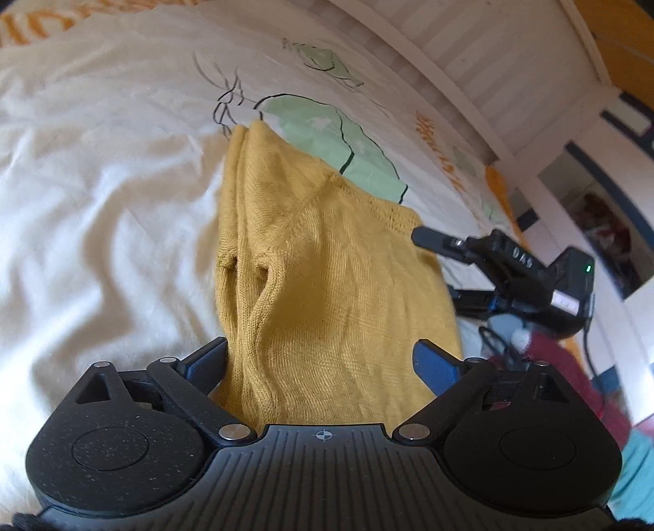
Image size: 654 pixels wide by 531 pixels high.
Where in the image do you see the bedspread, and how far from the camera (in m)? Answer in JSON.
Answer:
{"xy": [102, 196], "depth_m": 0.118}

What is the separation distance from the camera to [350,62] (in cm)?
76.4

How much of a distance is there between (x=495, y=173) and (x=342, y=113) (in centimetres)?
93.2

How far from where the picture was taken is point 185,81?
8.80 inches

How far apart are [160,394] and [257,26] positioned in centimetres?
74.4

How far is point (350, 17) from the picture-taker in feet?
2.440

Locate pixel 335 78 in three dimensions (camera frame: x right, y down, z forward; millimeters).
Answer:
(26, -439, 583)

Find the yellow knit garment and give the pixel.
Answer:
(327, 262)

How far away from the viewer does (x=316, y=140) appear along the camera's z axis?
12.61 inches

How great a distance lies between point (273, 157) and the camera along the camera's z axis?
0.194 metres

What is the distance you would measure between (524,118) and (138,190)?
1448mm

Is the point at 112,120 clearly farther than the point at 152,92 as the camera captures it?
No

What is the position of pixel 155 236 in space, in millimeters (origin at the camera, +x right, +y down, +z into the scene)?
(-82, -18, 132)

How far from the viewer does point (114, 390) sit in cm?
6.6

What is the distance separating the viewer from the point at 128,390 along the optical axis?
0.256ft

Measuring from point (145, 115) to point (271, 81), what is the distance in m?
0.256

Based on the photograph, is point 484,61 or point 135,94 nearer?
point 135,94

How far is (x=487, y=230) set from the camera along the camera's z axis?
675mm
